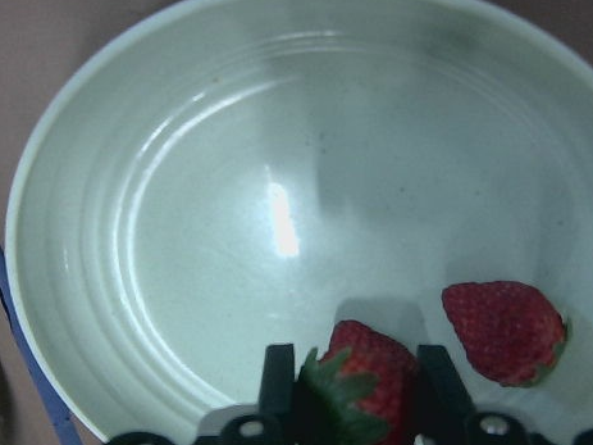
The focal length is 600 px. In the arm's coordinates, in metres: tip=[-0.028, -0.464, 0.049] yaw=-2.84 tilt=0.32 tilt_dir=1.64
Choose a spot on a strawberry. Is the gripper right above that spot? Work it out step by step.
Strawberry: at (366, 408)
Going straight down, the gripper lands at: (358, 381)
Error right in the image ≈ 0.002 m
Error up in the image ≈ 0.016 m (measured parallel to the ground, though from here the point appears below the landing spot)
Image right, in the arm's axes = (cos(yaw), sin(yaw)) = (cos(-2.84), sin(-2.84)) = (-0.955, -0.297)
Image up, in the arm's axes = (-sin(yaw), cos(yaw)) = (0.297, -0.955)
Move = error right × image right + error up × image up = 0.002 × (-0.955, -0.297) + 0.016 × (0.297, -0.955) = (0.003, -0.016) m
Goal = tip + move = (-0.028, -0.464) + (0.003, -0.016) = (-0.025, -0.480) m
Distance to move = √(0.003² + (-0.016)²) = 0.016 m
Lined up (within 0.02 m)? 0.016 < 0.02, so yes
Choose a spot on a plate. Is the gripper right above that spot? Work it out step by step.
Plate: at (150, 251)
Going straight down, the gripper lands at: (358, 381)
Error right in the image ≈ -0.068 m
Error up in the image ≈ 0.014 m
Image right, in the arm's axes = (cos(yaw), sin(yaw)) = (cos(-2.84), sin(-2.84)) = (-0.955, -0.297)
Image up, in the arm's axes = (-sin(yaw), cos(yaw)) = (0.297, -0.955)
Move = error right × image right + error up × image up = -0.068 × (-0.955, -0.297) + 0.014 × (0.297, -0.955) = (0.069, 0.007) m
Goal = tip + move = (-0.028, -0.464) + (0.069, 0.007) = (0.041, -0.457) m
Distance to move = √(0.069² + 0.007²) = 0.069 m
Lined up (within 0.02 m)? 0.069 ≥ 0.02, so no
